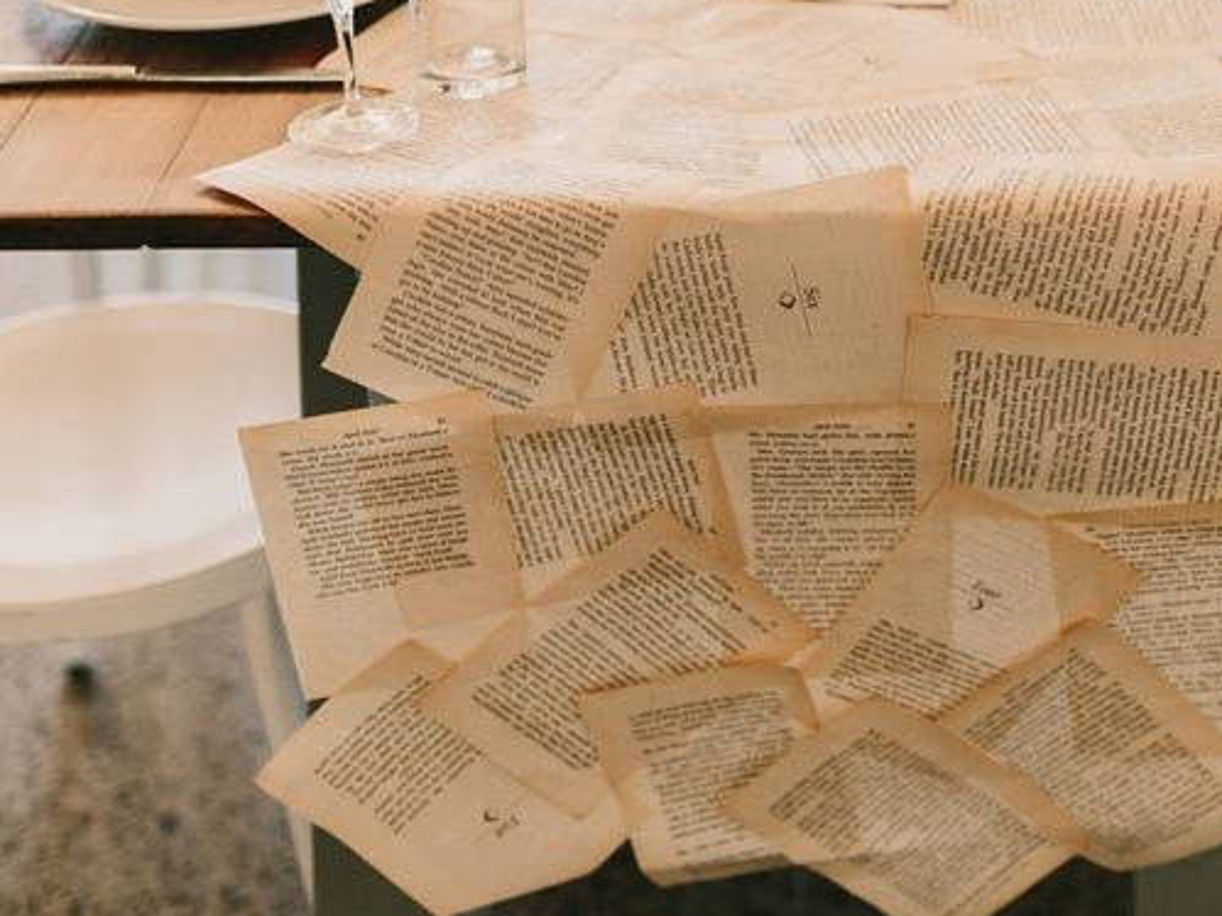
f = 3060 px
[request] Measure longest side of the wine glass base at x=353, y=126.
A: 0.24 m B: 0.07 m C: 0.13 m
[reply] B
